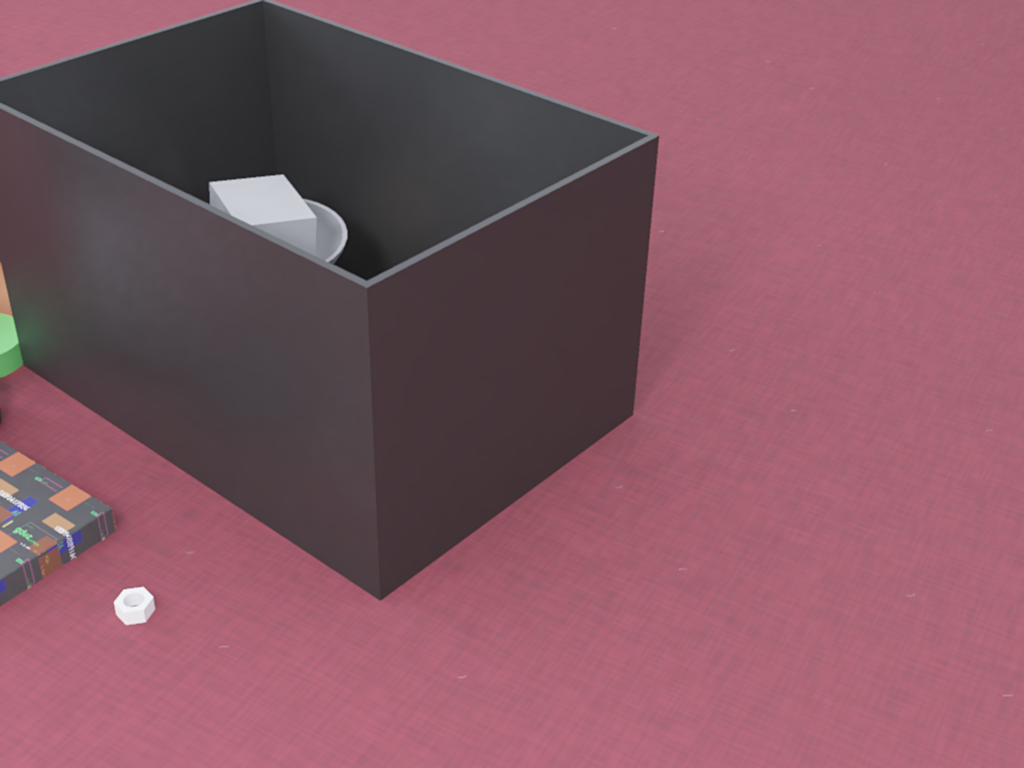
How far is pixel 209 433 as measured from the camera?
2.822ft

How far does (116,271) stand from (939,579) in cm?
55.6

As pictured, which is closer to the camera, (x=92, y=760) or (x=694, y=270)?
(x=92, y=760)

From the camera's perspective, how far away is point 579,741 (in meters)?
0.723

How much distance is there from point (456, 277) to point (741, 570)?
10.54 inches

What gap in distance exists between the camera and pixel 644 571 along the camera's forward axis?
32.91 inches

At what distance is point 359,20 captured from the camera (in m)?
1.646

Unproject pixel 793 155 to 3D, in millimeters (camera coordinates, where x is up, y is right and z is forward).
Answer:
(232, 285, 1351)

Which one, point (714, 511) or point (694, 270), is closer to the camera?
point (714, 511)

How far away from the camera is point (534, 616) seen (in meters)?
0.801

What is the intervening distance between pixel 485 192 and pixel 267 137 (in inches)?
9.25

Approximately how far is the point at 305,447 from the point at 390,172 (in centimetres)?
31.4

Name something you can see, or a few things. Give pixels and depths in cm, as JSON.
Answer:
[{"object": "nut", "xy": [132, 600], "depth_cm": 79.8}]

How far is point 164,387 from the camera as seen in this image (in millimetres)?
874

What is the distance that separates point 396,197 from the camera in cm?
103.7

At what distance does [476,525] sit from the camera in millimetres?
862

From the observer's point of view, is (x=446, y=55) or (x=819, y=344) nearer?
(x=819, y=344)

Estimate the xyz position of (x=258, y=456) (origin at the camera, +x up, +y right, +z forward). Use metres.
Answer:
(-0.045, -0.158, 0.831)
